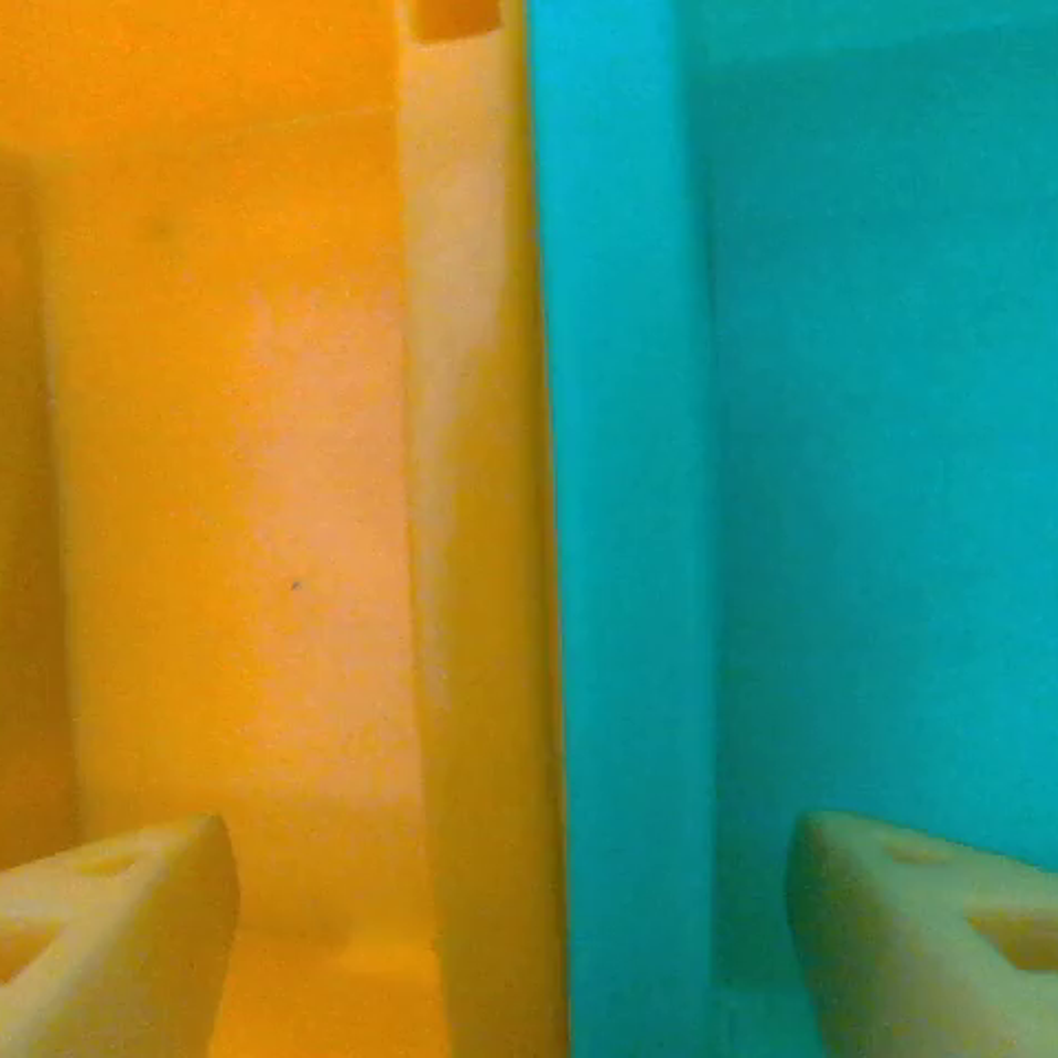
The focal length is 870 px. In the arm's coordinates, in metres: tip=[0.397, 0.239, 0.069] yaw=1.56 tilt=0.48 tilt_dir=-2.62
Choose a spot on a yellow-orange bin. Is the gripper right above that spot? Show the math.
Yellow-orange bin: pixel (219, 508)
Where the gripper would land: (508, 858)
Error right in the image ≈ -0.066 m
Error up in the image ≈ 0.037 m
Image right, in the arm's axes = (cos(yaw), sin(yaw)) = (cos(1.56), sin(1.56)) = (0.011, 1.000)
Image up, in the arm's axes = (-sin(yaw), cos(yaw)) = (-1.000, 0.011)
Move = error right × image right + error up × image up = -0.066 × (0.011, 1.000) + 0.037 × (-1.000, 0.011) = (-0.038, -0.066) m
Goal = tip + move = (0.397, 0.239) + (-0.038, -0.066) = (0.359, 0.173) m
Length of the move = √((-0.038)² + (-0.066)²) = 0.076 m
Lined up (within 0.02 m)? 0.076 ≥ 0.02, so no
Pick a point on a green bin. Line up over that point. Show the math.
Green bin: pixel (946, 441)
Where the gripper would land: (508, 858)
Error right in the image ≈ 0.053 m
Error up in the image ≈ 0.046 m
Image right, in the arm's axes = (cos(yaw), sin(yaw)) = (cos(1.56), sin(1.56)) = (0.011, 1.000)
Image up, in the arm's axes = (-sin(yaw), cos(yaw)) = (-1.000, 0.011)
Move = error right × image right + error up × image up = 0.053 × (0.011, 1.000) + 0.046 × (-1.000, 0.011) = (-0.045, 0.054) m
Goal = tip + move = (0.397, 0.239) + (-0.045, 0.054) = (0.352, 0.293) m
Length of the move = √((-0.045)² + 0.054²) = 0.070 m
Lined up to begin with (within 0.02 m)? 0.070 ≥ 0.02, so no
